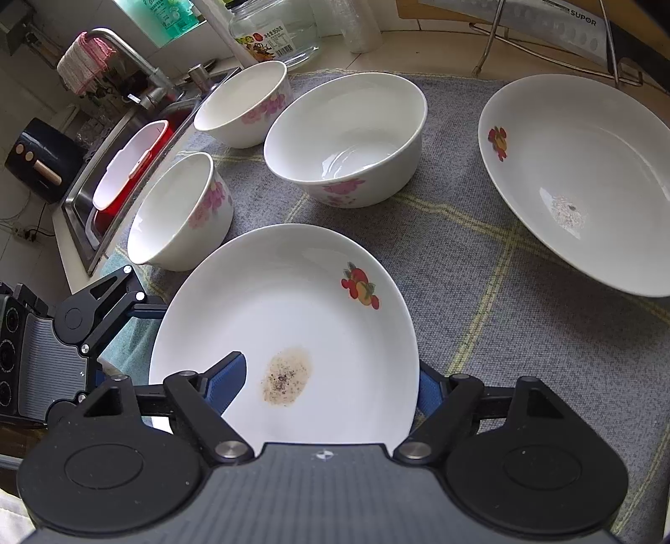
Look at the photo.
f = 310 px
Prompt: Give a pixel on a sink, and its distance along the optical axis in metres.
Response: (84, 201), 0.715 m

Prompt: how far between pixel (319, 301) and pixel (552, 123)
(in metres) Reply in plain English.
Response: That's roughly 0.215 m.

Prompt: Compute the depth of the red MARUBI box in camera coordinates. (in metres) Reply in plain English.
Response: I can't tell, because I don't see any red MARUBI box.

Prompt: Give an estimate of the distance between pixel (546, 68) and pixel (219, 285). (in metres) Reply in plain English.
Response: About 0.360 m, straight-line.

